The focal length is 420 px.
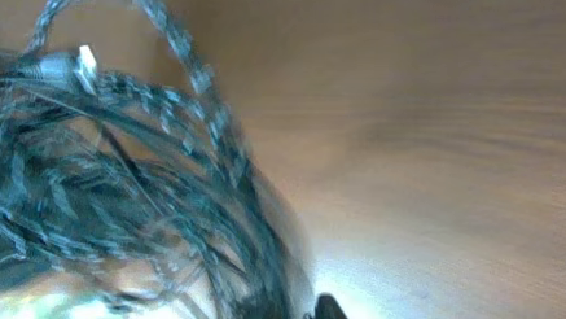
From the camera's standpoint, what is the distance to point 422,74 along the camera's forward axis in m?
0.328

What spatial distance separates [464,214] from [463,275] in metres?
0.041

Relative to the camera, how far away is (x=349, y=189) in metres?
0.373

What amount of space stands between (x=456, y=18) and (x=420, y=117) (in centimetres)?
7.8

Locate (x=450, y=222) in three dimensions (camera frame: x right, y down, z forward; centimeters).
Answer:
(11.7, 4.4, 29.0)

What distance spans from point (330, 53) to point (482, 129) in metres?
0.188

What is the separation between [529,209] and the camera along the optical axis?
0.249m

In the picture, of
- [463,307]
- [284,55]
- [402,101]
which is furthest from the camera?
[284,55]

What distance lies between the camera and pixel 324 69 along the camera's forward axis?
427mm

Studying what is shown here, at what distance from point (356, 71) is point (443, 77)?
0.094m

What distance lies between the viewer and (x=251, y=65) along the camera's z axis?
546mm

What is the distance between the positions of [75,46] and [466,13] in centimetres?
73.6

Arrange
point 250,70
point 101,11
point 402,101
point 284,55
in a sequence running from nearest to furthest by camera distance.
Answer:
point 402,101, point 284,55, point 250,70, point 101,11

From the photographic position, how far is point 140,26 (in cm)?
85.5

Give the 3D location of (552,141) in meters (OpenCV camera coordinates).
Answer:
(0.162, -0.011, 0.244)

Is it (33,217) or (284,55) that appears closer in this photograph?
(33,217)

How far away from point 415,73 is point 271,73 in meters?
0.211

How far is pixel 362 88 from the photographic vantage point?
380 millimetres

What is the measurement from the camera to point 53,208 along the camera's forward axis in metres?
0.208

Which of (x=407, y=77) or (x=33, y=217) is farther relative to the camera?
(x=407, y=77)

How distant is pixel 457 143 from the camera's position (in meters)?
0.295

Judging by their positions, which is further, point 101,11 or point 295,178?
point 101,11

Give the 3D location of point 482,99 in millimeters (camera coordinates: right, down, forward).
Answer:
(138, -42, 285)
